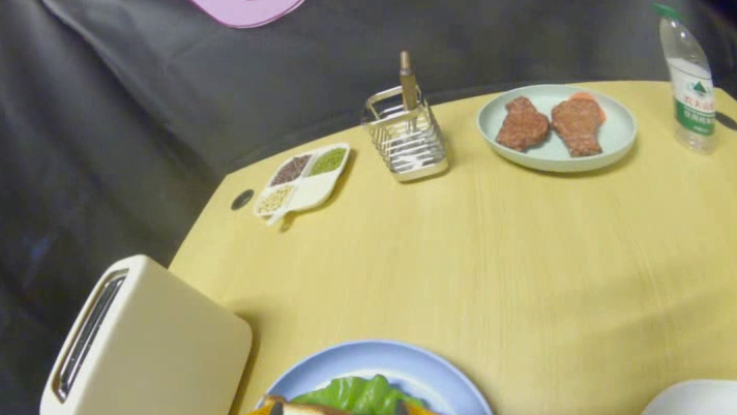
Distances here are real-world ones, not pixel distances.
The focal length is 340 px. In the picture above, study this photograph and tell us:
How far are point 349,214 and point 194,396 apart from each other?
300 millimetres

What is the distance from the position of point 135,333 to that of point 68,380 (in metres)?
0.09

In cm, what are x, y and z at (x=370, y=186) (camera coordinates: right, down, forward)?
(0.2, -3.3, 45.8)

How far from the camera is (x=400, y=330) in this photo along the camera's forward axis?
0.900 ft

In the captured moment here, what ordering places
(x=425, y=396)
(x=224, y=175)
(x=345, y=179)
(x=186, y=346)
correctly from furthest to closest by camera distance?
(x=224, y=175), (x=345, y=179), (x=186, y=346), (x=425, y=396)

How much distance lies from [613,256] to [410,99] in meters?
0.26

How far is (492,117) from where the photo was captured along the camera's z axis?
0.44m

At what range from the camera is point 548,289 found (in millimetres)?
246

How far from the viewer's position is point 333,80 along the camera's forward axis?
704 mm

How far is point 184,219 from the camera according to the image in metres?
0.83

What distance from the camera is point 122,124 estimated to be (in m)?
0.73

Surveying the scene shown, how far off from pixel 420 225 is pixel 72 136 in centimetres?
85.8

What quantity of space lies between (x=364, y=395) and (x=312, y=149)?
0.52 metres

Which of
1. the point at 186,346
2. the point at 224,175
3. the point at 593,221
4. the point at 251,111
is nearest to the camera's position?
the point at 186,346

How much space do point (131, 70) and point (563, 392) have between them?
44.21 inches

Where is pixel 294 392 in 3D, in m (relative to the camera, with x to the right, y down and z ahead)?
(-0.060, 0.173, 0.235)

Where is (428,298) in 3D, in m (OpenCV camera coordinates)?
(0.054, 0.091, 0.288)

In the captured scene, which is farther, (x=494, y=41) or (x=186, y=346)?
(x=494, y=41)

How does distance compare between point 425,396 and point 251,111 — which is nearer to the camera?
point 425,396

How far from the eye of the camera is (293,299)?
13.94 inches

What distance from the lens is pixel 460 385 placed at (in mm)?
195

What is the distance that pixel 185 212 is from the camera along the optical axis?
2.754 feet

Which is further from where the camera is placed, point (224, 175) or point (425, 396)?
point (224, 175)
